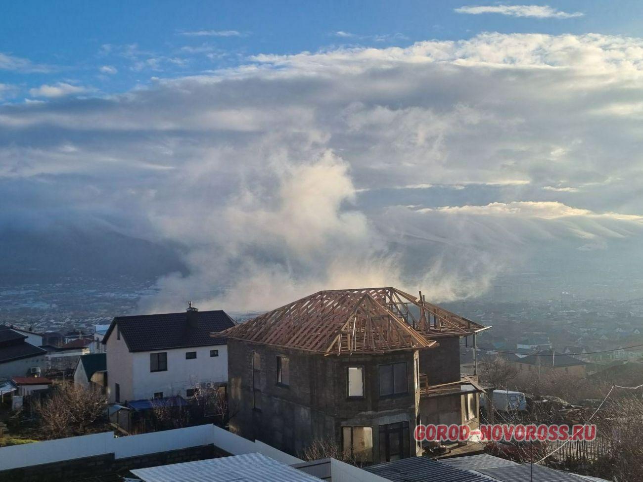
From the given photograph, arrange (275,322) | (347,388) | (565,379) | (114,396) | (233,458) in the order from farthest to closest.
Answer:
(565,379) > (114,396) > (275,322) > (347,388) > (233,458)

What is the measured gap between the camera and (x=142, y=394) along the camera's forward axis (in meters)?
42.8

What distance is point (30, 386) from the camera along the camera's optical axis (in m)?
45.1

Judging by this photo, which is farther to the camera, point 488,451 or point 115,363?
point 115,363

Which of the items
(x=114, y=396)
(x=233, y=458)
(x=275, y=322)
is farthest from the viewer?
(x=114, y=396)

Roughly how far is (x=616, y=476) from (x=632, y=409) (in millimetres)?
5358

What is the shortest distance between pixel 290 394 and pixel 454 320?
451 inches

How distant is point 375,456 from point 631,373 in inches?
2231

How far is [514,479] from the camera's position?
19.5 meters

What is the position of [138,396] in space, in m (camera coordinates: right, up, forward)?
(-12.82, -10.93, 42.69)

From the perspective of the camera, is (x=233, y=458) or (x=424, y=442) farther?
(x=424, y=442)

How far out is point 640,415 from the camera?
27.9 meters

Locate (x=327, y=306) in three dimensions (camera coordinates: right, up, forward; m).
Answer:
(0.34, -3.57, 33.22)

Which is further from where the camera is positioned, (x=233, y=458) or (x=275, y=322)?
(x=275, y=322)

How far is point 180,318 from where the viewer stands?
4806 centimetres

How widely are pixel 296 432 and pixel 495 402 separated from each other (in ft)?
59.4

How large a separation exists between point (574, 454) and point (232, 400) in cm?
1841

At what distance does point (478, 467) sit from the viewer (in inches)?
897

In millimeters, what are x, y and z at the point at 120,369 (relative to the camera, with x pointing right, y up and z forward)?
(-14822, -9480, 44844)

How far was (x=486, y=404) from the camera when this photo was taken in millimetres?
38812

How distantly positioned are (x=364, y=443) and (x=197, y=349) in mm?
21563

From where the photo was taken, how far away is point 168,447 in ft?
96.7

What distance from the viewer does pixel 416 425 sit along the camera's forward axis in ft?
93.6
